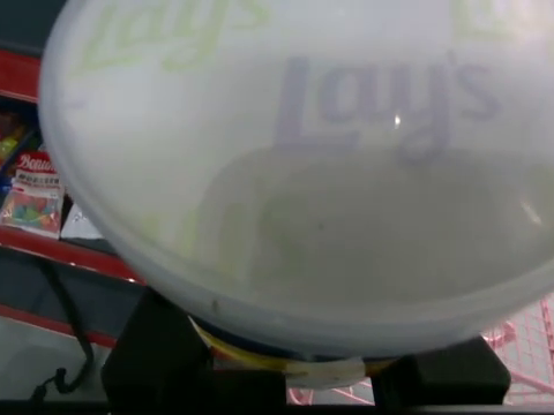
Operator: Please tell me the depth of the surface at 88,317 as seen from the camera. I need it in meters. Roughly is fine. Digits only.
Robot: 0.97
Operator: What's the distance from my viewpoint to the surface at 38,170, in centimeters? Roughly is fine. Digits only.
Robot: 69
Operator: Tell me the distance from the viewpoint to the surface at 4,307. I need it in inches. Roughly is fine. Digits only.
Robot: 38
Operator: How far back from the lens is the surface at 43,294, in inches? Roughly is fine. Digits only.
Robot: 39
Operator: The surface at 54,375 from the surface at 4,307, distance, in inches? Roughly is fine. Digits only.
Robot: 9
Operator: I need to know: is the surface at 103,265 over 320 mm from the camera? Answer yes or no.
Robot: yes
